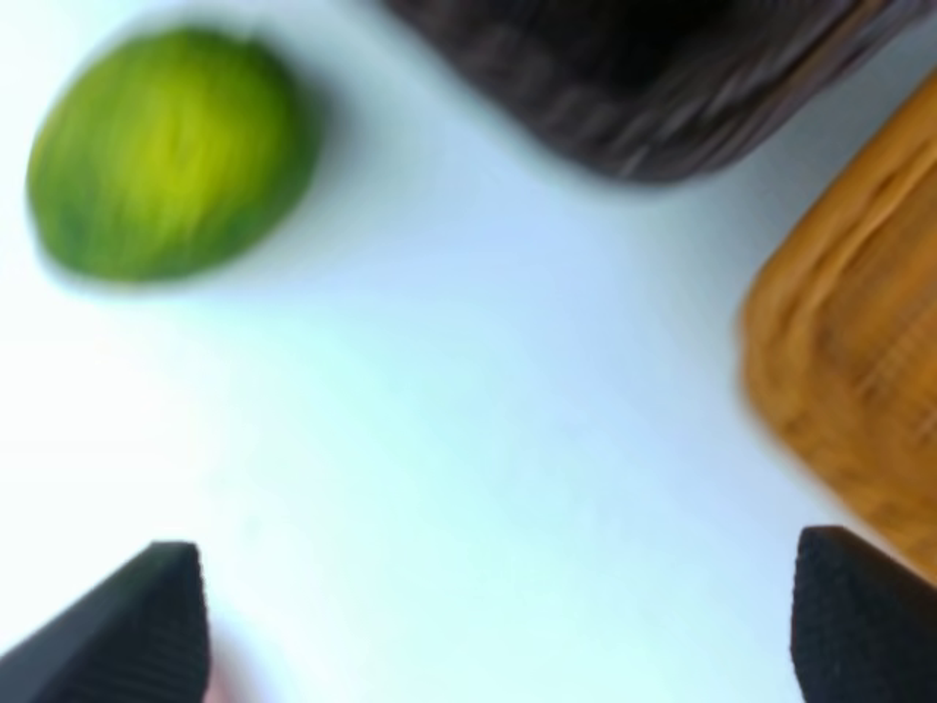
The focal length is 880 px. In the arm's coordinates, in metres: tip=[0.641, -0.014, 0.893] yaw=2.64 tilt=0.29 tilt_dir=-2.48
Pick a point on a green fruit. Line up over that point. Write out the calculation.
Green fruit: at (177, 150)
Going straight down, the gripper lands at: (419, 388)
Error right in the picture ≈ -0.062 m
Error up in the picture ≈ 0.069 m
Picture right, in the arm's axes = (cos(yaw), sin(yaw)) = (cos(2.64), sin(2.64)) = (-0.877, 0.481)
Picture up, in the arm's axes = (-sin(yaw), cos(yaw)) = (-0.481, -0.877)
Move = error right × picture right + error up × picture up = -0.062 × (-0.877, 0.481) + 0.069 × (-0.481, -0.877) = (0.021, -0.090) m
New position = tip + move = (0.641, -0.014) + (0.021, -0.090) = (0.662, -0.104) m
Distance to move = √(0.021² + (-0.090)²) = 0.092 m
Already lined up (within 0.02 m)? 0.092 ≥ 0.02, so no
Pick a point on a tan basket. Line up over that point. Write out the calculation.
Tan basket: at (841, 308)
Going straight down, the gripper lands at: (419, 388)
Error right in the picture ≈ 0.132 m
Error up in the picture ≈ 0.026 m
Picture right, in the arm's axes = (cos(yaw), sin(yaw)) = (cos(2.64), sin(2.64)) = (-0.877, 0.481)
Picture up, in the arm's axes = (-sin(yaw), cos(yaw)) = (-0.481, -0.877)
Move = error right × picture right + error up × picture up = 0.132 × (-0.877, 0.481) + 0.026 × (-0.481, -0.877) = (-0.128, 0.041) m
New position = tip + move = (0.641, -0.014) + (-0.128, 0.041) = (0.513, 0.027) m
Distance to move = √((-0.128)² + 0.041²) = 0.134 m
Already lined up (within 0.02 m)? 0.134 ≥ 0.02, so no
